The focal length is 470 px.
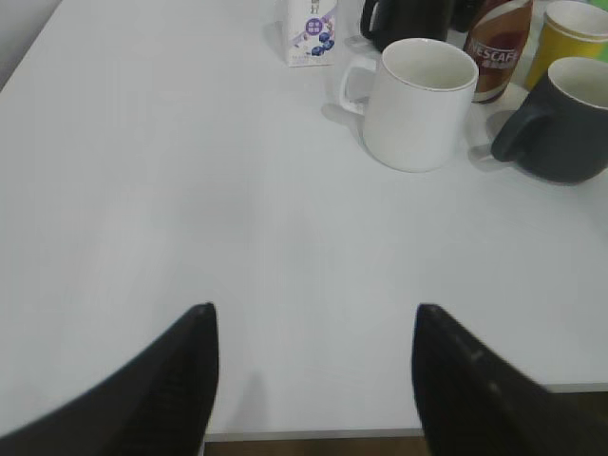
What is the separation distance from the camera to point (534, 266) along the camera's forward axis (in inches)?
14.18

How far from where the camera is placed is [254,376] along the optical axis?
0.290 meters

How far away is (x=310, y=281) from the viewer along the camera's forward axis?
0.339 metres

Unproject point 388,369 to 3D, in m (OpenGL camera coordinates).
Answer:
(0.053, -0.100, -0.299)

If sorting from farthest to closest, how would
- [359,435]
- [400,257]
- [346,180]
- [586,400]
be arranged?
[346,180]
[400,257]
[586,400]
[359,435]

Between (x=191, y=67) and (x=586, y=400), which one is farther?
(x=191, y=67)

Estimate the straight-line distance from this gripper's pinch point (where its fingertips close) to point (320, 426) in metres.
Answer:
0.177

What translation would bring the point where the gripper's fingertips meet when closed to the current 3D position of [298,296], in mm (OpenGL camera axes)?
(-7, -25, -210)

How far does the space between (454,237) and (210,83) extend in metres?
0.299

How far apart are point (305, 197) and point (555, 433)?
0.335m

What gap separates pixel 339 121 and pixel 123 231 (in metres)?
0.232

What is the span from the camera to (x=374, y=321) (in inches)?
12.60

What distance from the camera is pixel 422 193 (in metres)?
0.408

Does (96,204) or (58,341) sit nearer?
(58,341)

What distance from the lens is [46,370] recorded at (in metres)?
0.285

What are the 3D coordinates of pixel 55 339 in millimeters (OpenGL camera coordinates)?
(-158, -81, -299)

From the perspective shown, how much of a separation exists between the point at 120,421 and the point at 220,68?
1.621 feet

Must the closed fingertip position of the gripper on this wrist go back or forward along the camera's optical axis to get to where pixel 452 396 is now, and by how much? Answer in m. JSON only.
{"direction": "back", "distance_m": 0.029}

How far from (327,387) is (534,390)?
0.225m

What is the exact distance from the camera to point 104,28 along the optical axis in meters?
0.562

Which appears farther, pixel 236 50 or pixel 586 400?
pixel 236 50

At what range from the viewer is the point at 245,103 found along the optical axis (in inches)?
18.96

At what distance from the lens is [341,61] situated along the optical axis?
1.796ft

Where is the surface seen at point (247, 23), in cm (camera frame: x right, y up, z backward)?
(-7.2, 23.9, -59.4)

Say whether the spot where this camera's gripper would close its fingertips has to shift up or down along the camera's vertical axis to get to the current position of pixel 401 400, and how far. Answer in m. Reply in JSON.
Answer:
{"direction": "down", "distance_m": 0.079}

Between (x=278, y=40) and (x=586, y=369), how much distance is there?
462mm

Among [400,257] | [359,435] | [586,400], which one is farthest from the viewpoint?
[400,257]
